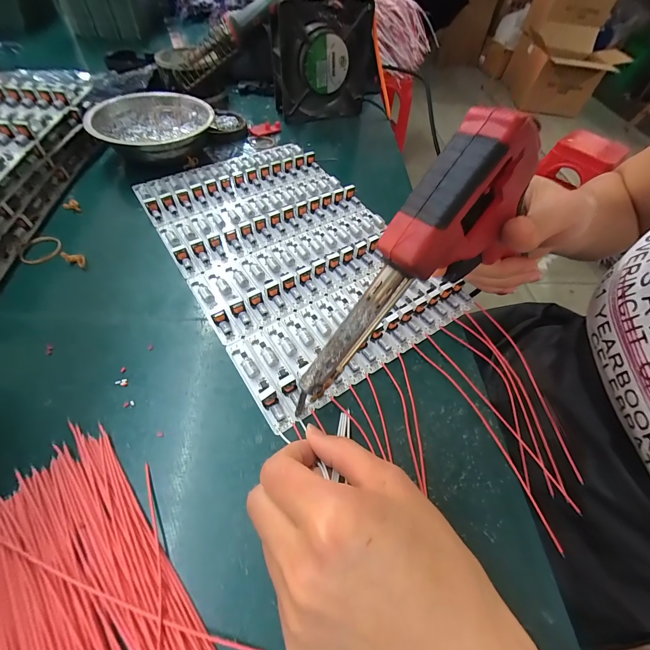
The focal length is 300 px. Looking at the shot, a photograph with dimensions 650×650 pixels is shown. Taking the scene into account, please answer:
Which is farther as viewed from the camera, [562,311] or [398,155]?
[398,155]

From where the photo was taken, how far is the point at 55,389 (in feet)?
0.654

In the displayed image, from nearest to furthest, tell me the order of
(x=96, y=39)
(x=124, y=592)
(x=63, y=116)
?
(x=124, y=592), (x=63, y=116), (x=96, y=39)

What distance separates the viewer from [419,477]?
0.180 m

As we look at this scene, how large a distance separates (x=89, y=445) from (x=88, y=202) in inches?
9.94

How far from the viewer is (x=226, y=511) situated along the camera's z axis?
6.57 inches

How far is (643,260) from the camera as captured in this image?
0.222m

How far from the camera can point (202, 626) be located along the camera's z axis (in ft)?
0.454

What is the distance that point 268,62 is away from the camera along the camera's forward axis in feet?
1.552

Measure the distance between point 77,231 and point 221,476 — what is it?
260 millimetres

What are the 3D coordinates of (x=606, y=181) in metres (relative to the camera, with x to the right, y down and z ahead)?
(0.292, -0.148, 0.316)

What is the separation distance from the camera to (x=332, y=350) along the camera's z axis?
16.8cm

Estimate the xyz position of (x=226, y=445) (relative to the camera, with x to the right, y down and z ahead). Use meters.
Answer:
(-0.060, 0.074, 0.187)

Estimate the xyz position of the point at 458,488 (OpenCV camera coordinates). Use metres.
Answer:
(0.079, 0.096, 0.180)

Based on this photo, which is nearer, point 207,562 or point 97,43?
point 207,562

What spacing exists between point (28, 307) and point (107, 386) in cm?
10.2

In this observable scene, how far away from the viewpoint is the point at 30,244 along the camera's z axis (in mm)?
265

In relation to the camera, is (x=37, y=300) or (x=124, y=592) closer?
(x=124, y=592)

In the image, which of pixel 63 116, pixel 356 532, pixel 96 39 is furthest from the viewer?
pixel 96 39

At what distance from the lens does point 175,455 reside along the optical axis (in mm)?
182

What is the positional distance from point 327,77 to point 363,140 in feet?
0.296

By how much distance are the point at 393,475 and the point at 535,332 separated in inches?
11.98

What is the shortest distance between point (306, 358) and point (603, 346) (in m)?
0.232
